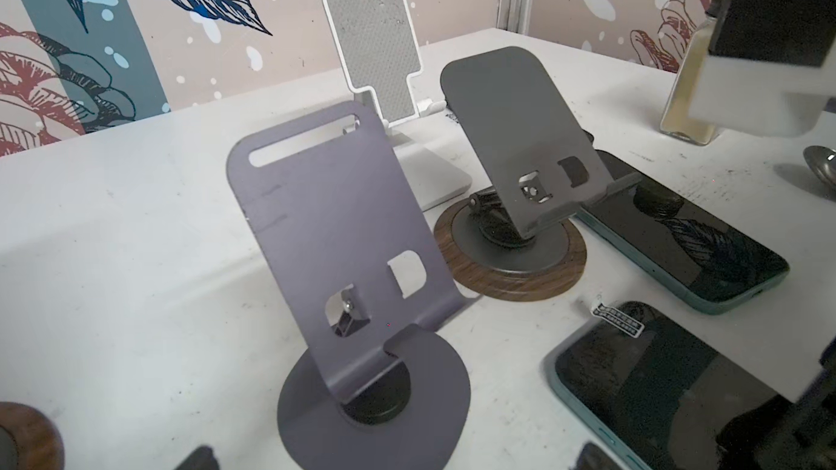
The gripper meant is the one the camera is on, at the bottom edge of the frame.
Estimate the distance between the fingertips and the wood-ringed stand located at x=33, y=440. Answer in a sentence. From the fingertips, the distance to the wood-ringed stand located at x=33, y=440 comes to 16.7 cm.
